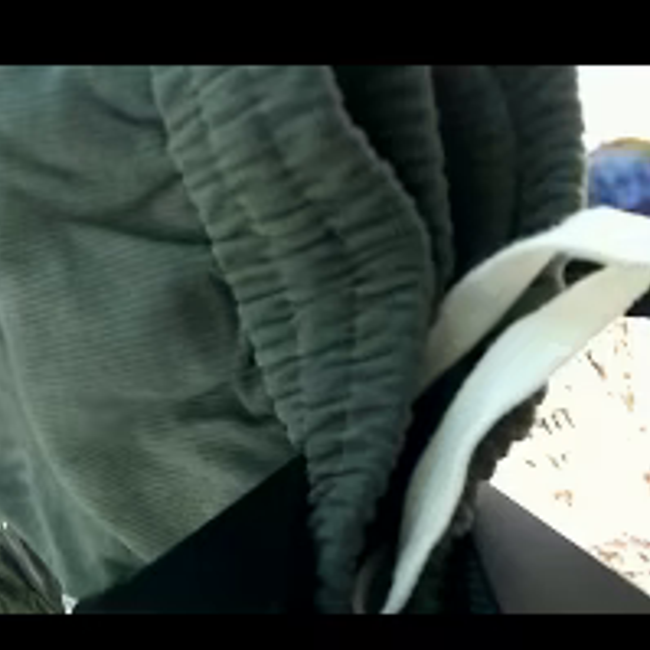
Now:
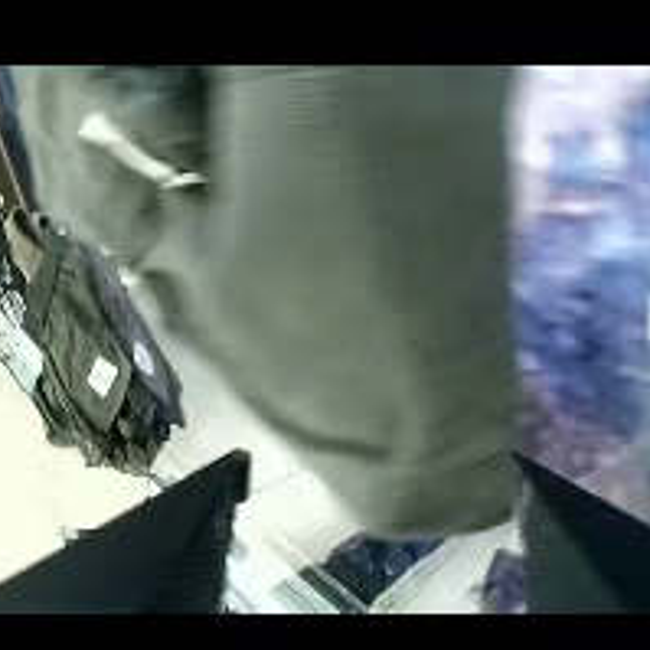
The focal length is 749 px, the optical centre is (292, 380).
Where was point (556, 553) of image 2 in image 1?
on the gripper
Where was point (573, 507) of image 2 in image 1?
on the gripper
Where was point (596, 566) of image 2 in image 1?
on the gripper
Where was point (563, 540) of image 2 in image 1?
on the gripper
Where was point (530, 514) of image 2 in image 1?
on the gripper
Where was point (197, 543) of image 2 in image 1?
on the gripper
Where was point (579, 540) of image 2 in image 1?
on the gripper
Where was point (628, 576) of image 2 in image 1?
on the gripper
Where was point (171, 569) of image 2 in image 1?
on the gripper
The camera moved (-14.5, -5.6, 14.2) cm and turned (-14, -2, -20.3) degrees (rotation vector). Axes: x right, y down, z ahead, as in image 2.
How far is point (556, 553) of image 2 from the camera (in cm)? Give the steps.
In image 1: it moves with the camera, so can't triangulate
Estimated depth ≈ 13.5 cm
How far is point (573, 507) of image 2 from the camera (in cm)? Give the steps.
In image 1: it moves with the camera, so can't triangulate
Estimated depth ≈ 13.3 cm
